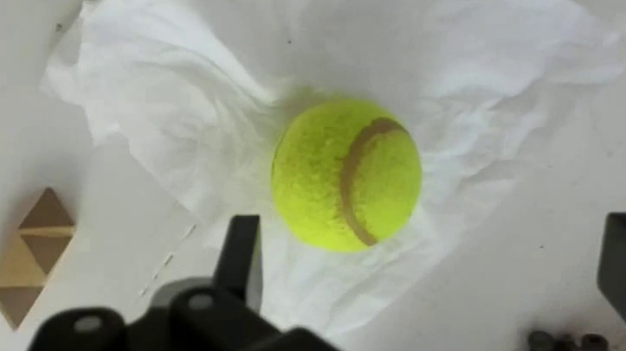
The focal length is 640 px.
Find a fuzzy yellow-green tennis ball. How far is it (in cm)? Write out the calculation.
Location: (348, 172)
Opposite edges: (346, 99), (346, 251)
Size in pixels = 251 - 99 = 152 px
Physical size ~ 6.1 cm
Depth = focal length * physical size / size in pixels = 640 * 6.1 / 152 = 25.7 cm
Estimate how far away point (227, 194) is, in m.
0.29
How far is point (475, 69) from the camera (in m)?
0.28
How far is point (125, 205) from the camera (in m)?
0.30
